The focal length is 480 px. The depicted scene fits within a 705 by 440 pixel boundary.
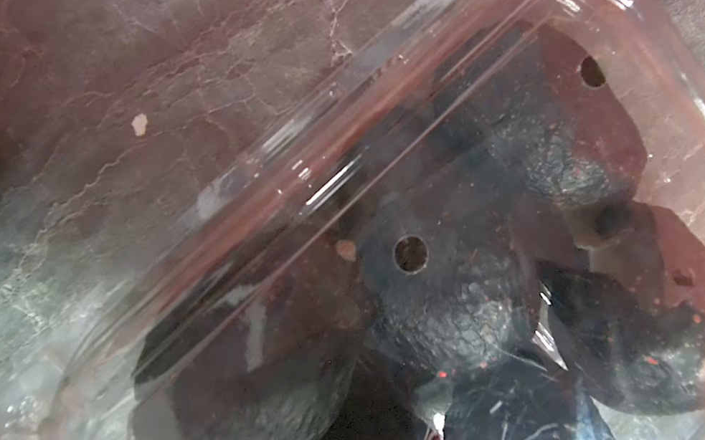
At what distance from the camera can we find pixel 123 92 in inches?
7.71

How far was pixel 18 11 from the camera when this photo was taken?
0.194 metres

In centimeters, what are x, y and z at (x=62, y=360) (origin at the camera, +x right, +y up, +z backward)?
(-10.1, -4.6, -19.7)

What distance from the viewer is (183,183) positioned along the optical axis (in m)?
0.197

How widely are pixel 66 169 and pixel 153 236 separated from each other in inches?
1.45

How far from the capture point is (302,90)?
19.8 cm

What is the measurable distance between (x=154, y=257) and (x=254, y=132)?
0.057 m

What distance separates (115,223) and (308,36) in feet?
0.320

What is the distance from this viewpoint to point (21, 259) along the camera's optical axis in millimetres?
196

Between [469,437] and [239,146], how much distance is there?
131 mm

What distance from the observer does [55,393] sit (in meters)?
0.197

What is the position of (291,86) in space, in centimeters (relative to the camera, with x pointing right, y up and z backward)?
(-2.3, 5.0, -19.8)

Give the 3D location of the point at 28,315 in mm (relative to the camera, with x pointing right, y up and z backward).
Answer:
(-111, -31, -196)

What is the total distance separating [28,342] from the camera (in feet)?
0.645

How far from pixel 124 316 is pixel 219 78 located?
0.295 feet

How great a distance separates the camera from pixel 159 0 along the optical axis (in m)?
0.195

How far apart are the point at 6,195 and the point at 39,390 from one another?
0.065m

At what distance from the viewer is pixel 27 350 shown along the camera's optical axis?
19.7 cm
